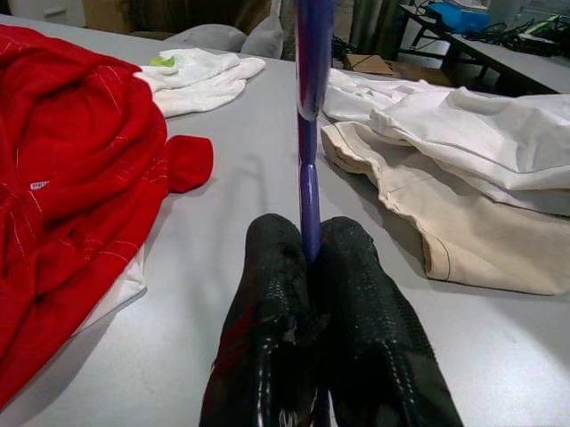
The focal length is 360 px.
nearer of point (548, 229) and point (111, 397) ... point (111, 397)
nearer of point (505, 124) and point (207, 243) ... point (207, 243)
nearer of point (531, 339) and point (411, 164) ... point (531, 339)
point (503, 121) depth from viewpoint (centimetres) ... 34.3
estimated 3D distance, point (531, 339) to point (207, 243) (centimetres) ... 22.1
